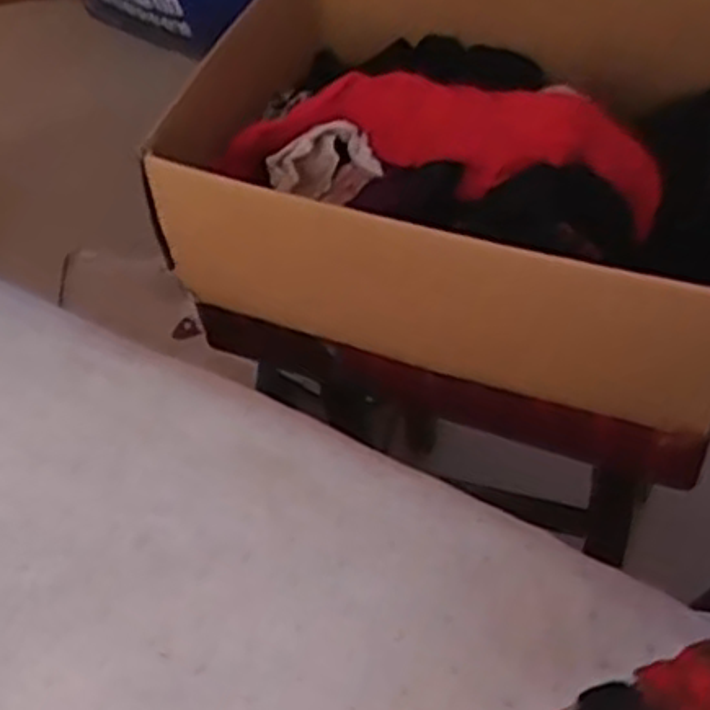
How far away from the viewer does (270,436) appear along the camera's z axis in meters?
0.701

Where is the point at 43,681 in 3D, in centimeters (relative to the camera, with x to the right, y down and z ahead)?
(-19.4, 20.2, 58.9)

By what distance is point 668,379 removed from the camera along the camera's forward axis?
690mm

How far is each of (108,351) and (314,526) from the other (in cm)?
24.2

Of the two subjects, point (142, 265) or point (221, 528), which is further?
point (142, 265)

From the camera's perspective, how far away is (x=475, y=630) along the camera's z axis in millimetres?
596

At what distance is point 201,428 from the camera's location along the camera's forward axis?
2.325 ft

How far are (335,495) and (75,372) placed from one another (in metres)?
0.236

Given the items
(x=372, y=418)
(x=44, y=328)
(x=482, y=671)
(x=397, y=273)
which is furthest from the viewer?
(x=372, y=418)

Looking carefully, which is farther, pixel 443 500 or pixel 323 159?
pixel 323 159

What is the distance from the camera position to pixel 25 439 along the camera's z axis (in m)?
0.709

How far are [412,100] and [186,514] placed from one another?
399mm

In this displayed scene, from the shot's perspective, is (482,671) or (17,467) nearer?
(482,671)

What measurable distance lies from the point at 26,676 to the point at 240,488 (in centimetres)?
18.2

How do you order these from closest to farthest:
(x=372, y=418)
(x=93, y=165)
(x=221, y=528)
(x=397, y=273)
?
(x=221, y=528)
(x=397, y=273)
(x=372, y=418)
(x=93, y=165)

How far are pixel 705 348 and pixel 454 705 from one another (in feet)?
0.941

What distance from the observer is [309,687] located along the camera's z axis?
1.899ft

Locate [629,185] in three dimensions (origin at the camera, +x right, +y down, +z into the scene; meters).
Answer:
(0.216, -0.133, 0.794)

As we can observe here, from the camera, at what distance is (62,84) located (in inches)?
64.58

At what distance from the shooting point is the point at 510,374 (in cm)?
75.4

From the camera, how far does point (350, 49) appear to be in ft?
3.300

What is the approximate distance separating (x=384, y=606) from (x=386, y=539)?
48 millimetres

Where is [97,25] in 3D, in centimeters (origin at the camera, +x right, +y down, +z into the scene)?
(-51.7, -65.7, 201.1)
